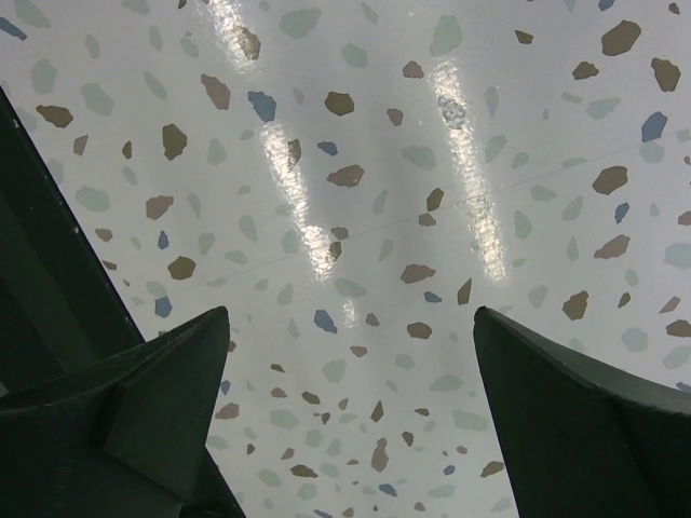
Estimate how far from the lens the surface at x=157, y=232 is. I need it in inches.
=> 10.3 in
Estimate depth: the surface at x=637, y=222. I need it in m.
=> 0.241 m
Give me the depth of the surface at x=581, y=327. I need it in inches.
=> 10.5 in
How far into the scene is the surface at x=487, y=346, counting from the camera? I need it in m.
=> 0.134 m
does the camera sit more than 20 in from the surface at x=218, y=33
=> No
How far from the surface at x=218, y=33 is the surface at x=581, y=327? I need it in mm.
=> 272 mm
